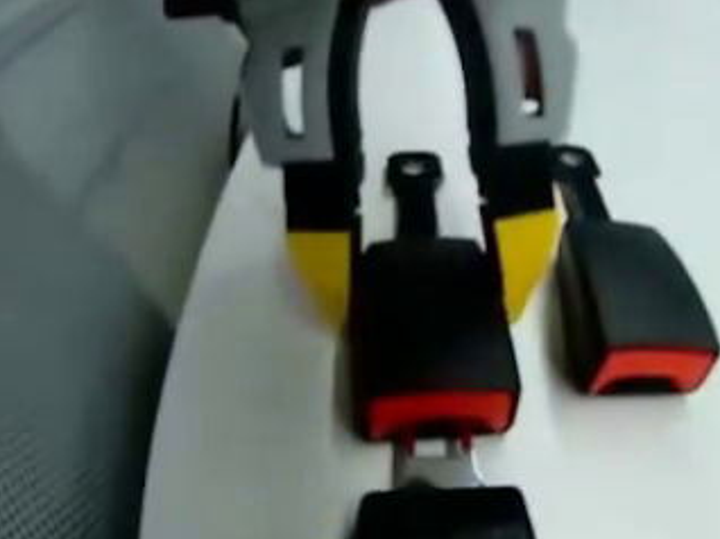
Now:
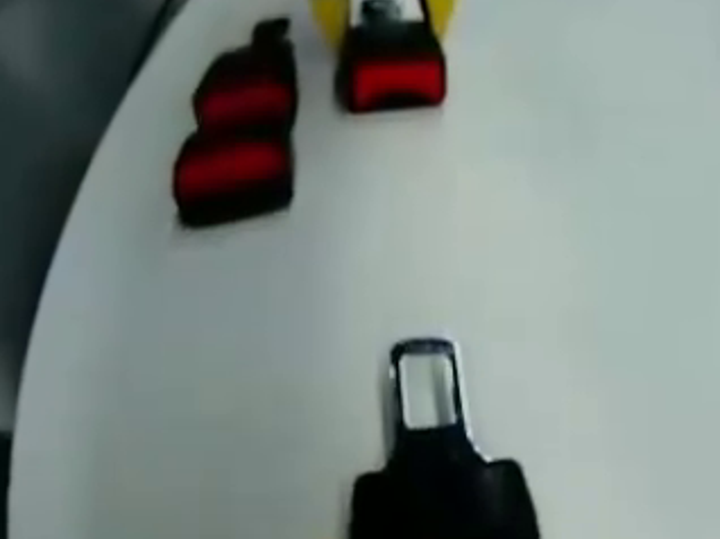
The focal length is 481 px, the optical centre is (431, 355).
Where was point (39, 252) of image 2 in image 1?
[99, 521]
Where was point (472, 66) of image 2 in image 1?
hidden
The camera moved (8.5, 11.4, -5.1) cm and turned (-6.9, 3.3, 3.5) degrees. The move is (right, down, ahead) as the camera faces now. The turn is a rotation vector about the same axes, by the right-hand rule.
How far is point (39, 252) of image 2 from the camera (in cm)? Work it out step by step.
In image 1: (99, 521)
Lens distortion: too large to triangulate
Estimated depth ≈ 19.8 cm
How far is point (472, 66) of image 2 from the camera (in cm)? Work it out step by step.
In image 1: hidden, so can't triangulate
Estimated depth ≈ 24.9 cm
